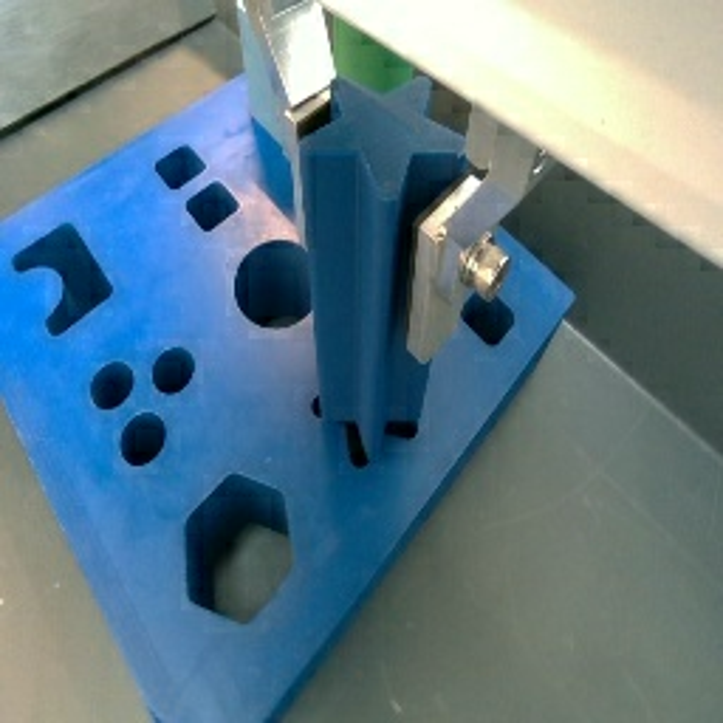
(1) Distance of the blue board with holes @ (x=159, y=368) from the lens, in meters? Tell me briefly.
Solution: The depth is 0.202 metres.
